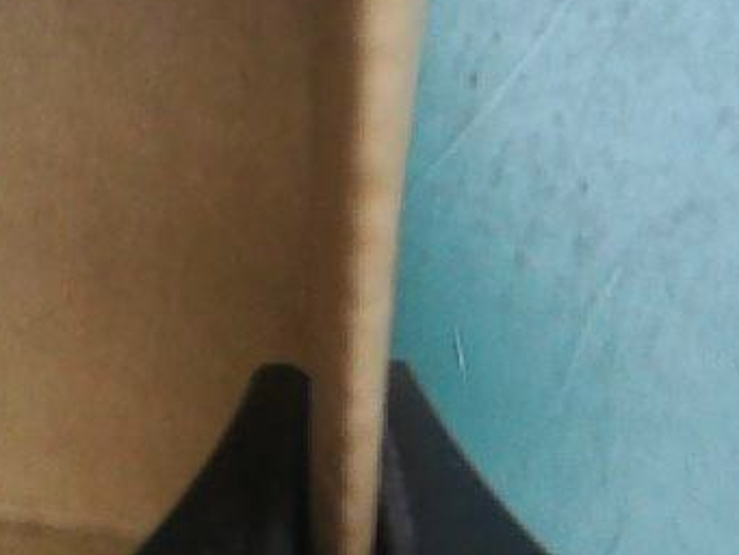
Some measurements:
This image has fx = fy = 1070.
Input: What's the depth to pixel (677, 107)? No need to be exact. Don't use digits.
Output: Two hundred twenty-three millimetres.
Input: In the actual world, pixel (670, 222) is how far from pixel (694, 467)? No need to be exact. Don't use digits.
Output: Fifty millimetres.
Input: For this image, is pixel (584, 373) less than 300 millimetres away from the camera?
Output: Yep.
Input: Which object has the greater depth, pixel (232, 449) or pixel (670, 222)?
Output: Pixel (670, 222).
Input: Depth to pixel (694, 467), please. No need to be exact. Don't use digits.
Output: Two hundred twenty-seven millimetres.
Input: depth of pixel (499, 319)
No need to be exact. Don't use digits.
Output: Two hundred twenty-six millimetres.
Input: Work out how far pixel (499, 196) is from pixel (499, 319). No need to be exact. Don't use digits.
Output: Twenty-six millimetres.
